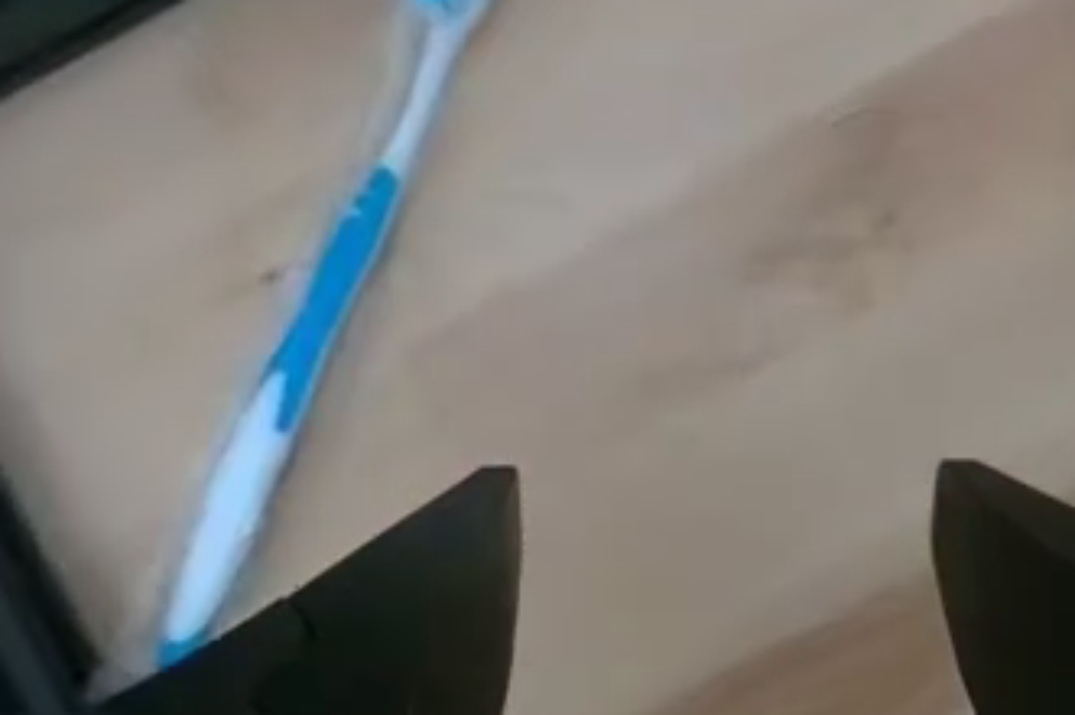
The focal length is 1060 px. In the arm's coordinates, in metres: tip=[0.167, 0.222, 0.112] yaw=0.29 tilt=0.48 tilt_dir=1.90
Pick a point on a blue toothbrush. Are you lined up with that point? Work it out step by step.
Blue toothbrush: pixel (342, 287)
Spot straight below the gripper: (702, 482)
Offset right in the image ≈ -0.080 m
Offset up in the image ≈ 0.044 m
Image right, in the arm's axes = (cos(yaw), sin(yaw)) = (cos(0.29), sin(0.29)) = (0.958, 0.286)
Image up, in the arm's axes = (-sin(yaw), cos(yaw)) = (-0.286, 0.958)
Move = offset right × image right + offset up × image up = -0.080 × (0.958, 0.286) + 0.044 × (-0.286, 0.958) = (-0.089, 0.019) m
New position = tip + move = (0.167, 0.222) + (-0.089, 0.019) = (0.078, 0.241) m
Length of the move = √((-0.089)² + 0.019²) = 0.091 m
Lined up (within 0.02 m)? 0.091 ≥ 0.02, so no
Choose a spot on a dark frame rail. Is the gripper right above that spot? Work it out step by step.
Dark frame rail: pixel (24, 40)
Spot straight below the gripper: (702, 482)
Offset right in the image ≈ -0.149 m
Offset up in the image ≈ 0.097 m
Image right, in the arm's axes = (cos(yaw), sin(yaw)) = (cos(0.29), sin(0.29)) = (0.958, 0.286)
Image up, in the arm's axes = (-sin(yaw), cos(yaw)) = (-0.286, 0.958)
Move = offset right × image right + offset up × image up = -0.149 × (0.958, 0.286) + 0.097 × (-0.286, 0.958) = (-0.170, 0.050) m
New position = tip + move = (0.167, 0.222) + (-0.170, 0.050) = (-0.003, 0.272) m
Length of the move = √((-0.170)² + 0.050²) = 0.177 m
Lined up (within 0.02 m)? 0.177 ≥ 0.02, so no
